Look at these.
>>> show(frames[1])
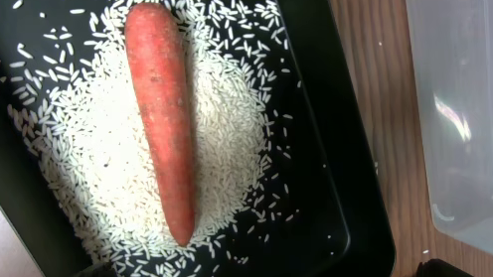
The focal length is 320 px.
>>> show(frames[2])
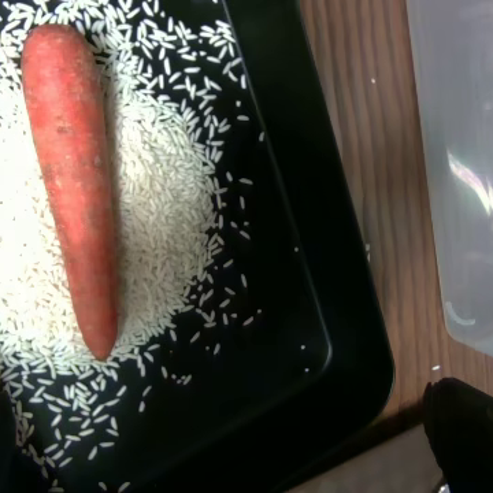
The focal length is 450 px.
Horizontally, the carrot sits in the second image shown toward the left.
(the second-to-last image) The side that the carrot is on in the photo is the left.
